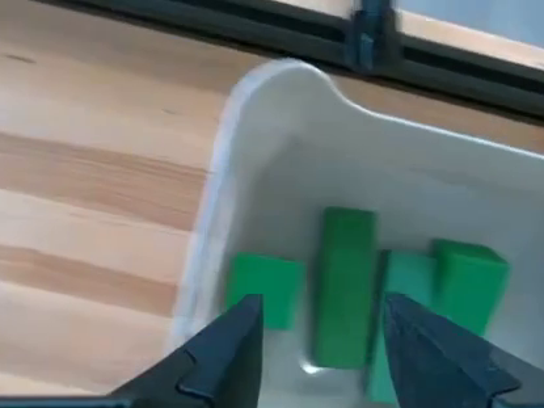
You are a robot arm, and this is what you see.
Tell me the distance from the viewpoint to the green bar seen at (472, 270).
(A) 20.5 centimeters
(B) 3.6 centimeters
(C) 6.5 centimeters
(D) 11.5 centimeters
A
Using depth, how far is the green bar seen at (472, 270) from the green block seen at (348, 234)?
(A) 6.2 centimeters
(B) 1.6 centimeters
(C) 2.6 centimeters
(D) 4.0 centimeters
A
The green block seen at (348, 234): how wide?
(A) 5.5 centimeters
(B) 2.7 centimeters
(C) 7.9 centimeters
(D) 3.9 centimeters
B
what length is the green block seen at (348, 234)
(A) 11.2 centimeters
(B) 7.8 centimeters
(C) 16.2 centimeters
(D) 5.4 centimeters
B
